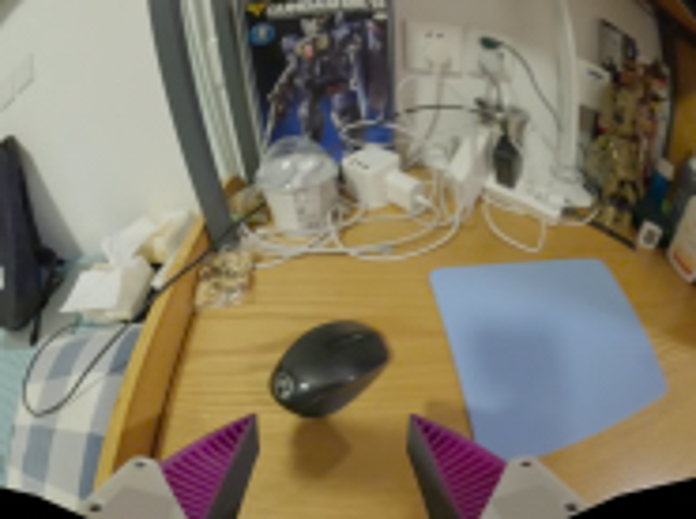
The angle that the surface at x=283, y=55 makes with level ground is 90°.
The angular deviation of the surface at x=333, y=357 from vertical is 83°.
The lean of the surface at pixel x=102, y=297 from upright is 86°.
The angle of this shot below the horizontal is 42°.
